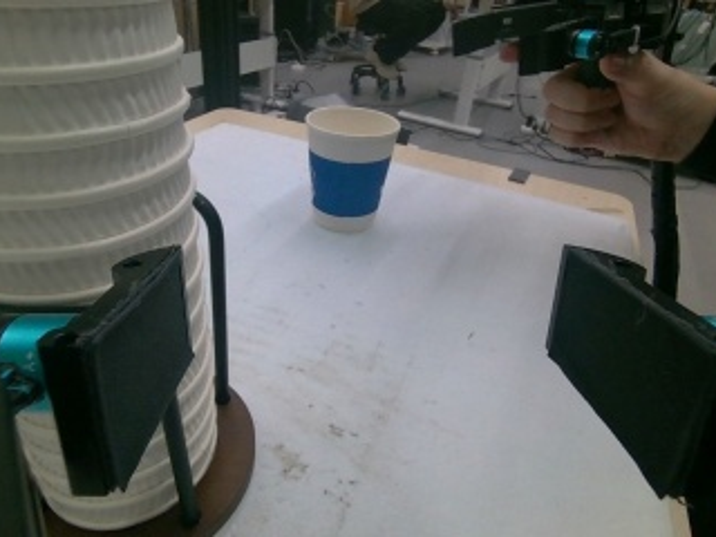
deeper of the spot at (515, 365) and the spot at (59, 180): The spot at (515, 365)
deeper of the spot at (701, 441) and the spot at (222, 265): The spot at (222, 265)
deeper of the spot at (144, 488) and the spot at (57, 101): The spot at (144, 488)
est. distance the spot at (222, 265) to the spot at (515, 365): 20.2 cm
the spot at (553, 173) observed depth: 235.7 cm
